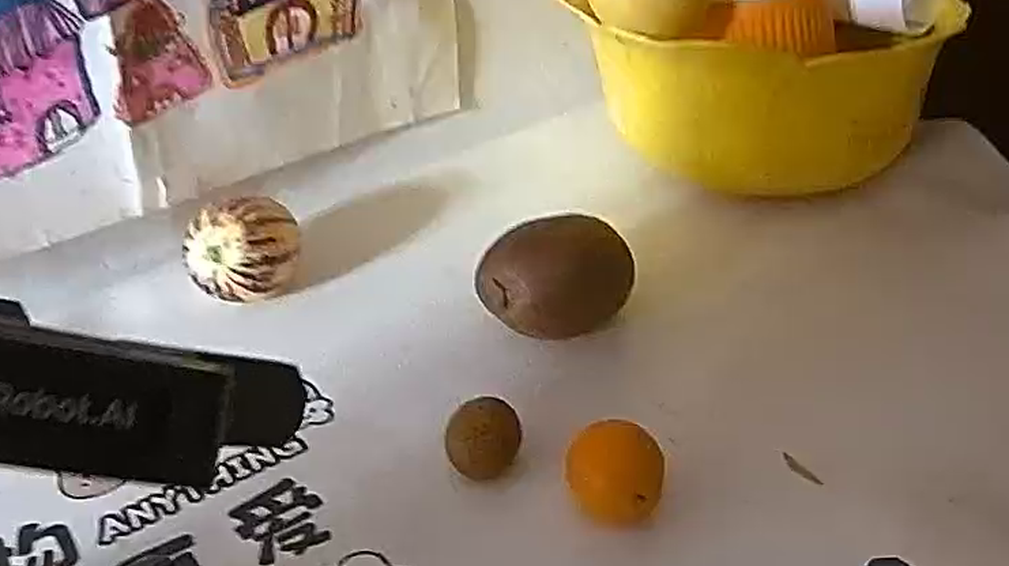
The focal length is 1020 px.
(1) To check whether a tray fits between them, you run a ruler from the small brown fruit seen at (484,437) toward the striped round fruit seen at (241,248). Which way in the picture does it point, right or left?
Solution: Left
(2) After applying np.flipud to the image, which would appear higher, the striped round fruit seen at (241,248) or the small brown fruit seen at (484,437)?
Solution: The small brown fruit
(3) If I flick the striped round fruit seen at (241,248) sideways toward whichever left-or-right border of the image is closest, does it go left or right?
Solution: Left
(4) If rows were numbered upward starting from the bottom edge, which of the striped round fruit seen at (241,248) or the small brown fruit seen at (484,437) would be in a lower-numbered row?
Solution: The small brown fruit
